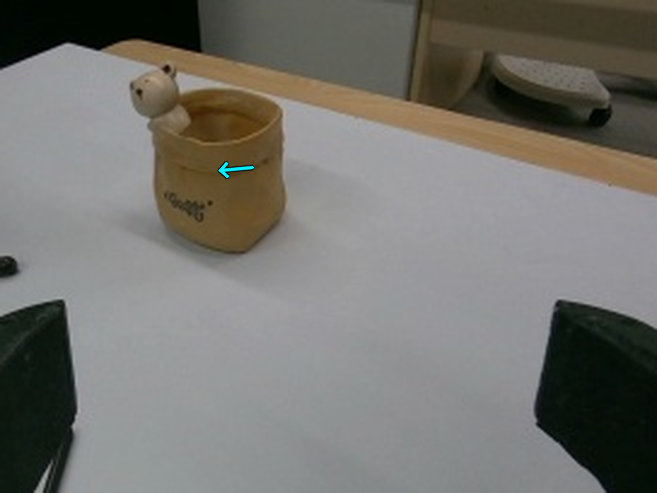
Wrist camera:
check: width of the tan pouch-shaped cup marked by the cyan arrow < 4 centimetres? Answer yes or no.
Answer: no
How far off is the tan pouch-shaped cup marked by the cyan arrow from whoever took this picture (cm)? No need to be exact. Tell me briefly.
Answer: About 29 centimetres from the camera.
